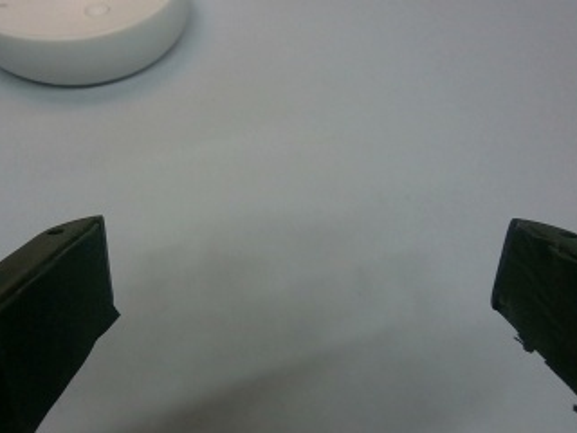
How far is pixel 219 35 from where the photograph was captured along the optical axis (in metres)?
0.234

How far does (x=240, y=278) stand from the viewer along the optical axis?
160mm

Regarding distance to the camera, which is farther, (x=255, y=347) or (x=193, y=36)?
(x=193, y=36)

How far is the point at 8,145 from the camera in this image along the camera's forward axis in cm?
17.7

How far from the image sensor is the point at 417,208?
189 mm

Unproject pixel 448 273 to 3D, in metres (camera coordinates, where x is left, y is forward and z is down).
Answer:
(-0.069, 0.174, 0.025)

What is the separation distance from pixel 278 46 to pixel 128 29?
0.088 meters

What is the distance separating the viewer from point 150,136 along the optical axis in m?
0.190

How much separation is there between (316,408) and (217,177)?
0.106 m

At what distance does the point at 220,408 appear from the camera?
0.136 m

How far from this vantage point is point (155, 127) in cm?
19.4

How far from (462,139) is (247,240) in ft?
0.427

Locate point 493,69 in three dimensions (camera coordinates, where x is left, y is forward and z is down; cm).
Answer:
(-12.6, 24.8, -9.1)

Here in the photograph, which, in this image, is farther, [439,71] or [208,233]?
[439,71]

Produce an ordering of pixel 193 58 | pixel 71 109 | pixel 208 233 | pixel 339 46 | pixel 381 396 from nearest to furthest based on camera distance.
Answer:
1. pixel 381 396
2. pixel 208 233
3. pixel 71 109
4. pixel 193 58
5. pixel 339 46

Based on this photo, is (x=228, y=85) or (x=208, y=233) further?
(x=228, y=85)

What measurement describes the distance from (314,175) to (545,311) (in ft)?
0.406

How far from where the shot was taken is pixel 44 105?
0.192 metres

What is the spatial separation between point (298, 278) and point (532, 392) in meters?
0.098

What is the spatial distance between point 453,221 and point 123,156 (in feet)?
0.522

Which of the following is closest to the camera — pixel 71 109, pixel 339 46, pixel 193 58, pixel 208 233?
pixel 208 233

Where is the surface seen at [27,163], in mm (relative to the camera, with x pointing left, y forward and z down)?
(121, 174, -25)

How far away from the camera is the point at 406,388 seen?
0.148 metres
